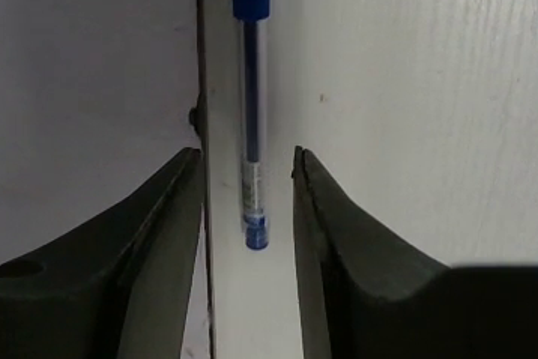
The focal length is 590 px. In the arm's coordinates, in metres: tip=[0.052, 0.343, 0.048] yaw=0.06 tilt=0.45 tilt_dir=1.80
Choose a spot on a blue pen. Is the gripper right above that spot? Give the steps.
Blue pen: pixel (251, 29)
Going straight down, the gripper lands at: (260, 101)
Gap right in the image ≈ -0.002 m
Gap up in the image ≈ 0.024 m
Image right, in the arm's axes = (cos(yaw), sin(yaw)) = (cos(0.06), sin(0.06)) = (0.998, 0.060)
Image up, in the arm's axes = (-sin(yaw), cos(yaw)) = (-0.060, 0.998)
Move = gap right × image right + gap up × image up = -0.002 × (0.998, 0.060) + 0.024 × (-0.060, 0.998) = (-0.003, 0.024) m
Target = tip + move = (0.052, 0.343) + (-0.003, 0.024) = (0.049, 0.367) m
Distance to move = √((-0.003)² + 0.024²) = 0.024 m
Lined up (within 0.02 m)? 0.024 ≥ 0.02, so no
